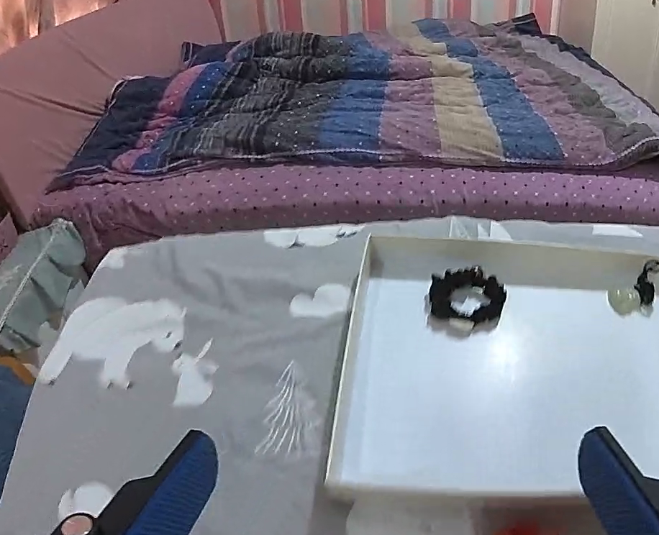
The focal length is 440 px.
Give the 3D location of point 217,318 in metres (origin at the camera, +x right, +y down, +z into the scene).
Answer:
(-0.102, 0.044, 0.395)

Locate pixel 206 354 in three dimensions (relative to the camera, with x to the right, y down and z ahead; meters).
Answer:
(-0.107, 0.072, 0.365)

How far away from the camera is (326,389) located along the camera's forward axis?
32.6cm

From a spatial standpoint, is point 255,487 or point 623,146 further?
point 623,146

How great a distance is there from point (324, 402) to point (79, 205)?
1.183 metres

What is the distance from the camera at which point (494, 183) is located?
3.366ft

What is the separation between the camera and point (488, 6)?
2313 millimetres

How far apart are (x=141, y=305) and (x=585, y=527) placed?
428 millimetres

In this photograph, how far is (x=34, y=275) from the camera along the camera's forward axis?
104.0cm

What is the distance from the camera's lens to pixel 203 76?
5.014 feet

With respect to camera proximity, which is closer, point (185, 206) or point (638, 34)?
point (185, 206)

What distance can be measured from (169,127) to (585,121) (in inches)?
52.14

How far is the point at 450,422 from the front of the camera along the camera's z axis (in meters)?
0.292

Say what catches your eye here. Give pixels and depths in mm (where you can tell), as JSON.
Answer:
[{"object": "grey cloth", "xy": [165, 313], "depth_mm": 408}, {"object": "black beaded bracelet", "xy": [467, 296]}, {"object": "white tray", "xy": [349, 356], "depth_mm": 318}, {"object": "black cord", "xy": [646, 292]}]

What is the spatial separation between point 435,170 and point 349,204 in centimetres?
23.3

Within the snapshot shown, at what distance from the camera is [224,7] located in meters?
2.510

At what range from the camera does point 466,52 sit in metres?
1.764

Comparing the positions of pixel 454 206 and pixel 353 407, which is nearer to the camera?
pixel 353 407
